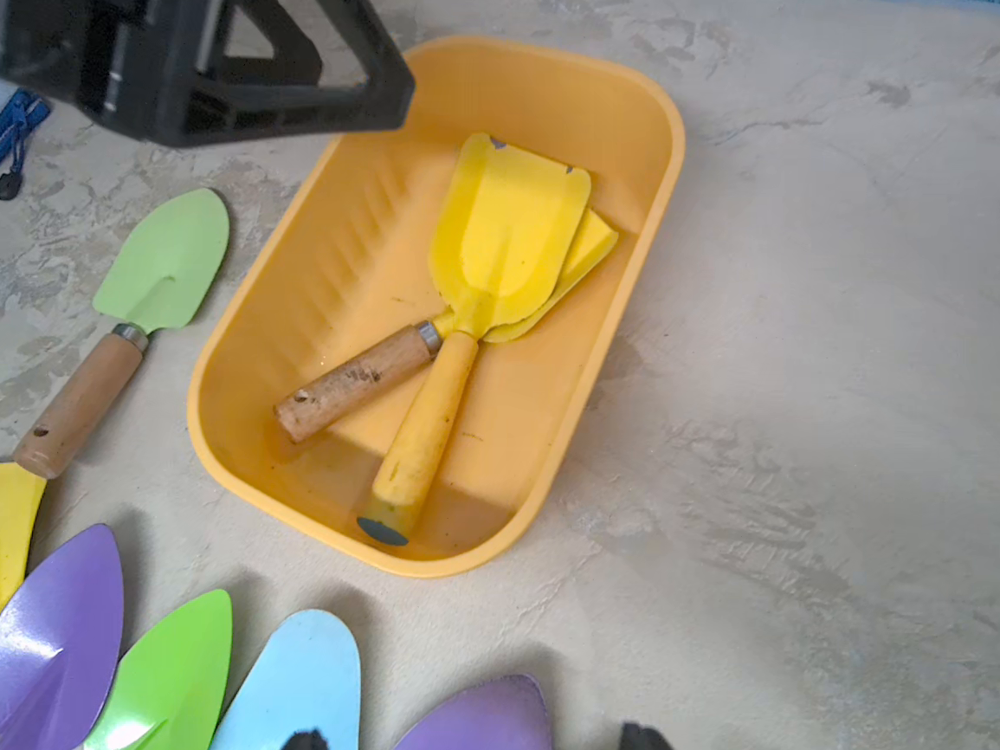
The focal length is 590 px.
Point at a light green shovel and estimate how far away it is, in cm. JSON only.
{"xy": [152, 290], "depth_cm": 37.0}
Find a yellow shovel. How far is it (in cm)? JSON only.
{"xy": [516, 199], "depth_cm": 31.3}
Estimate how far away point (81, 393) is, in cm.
32.2
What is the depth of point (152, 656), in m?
0.28
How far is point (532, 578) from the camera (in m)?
0.28
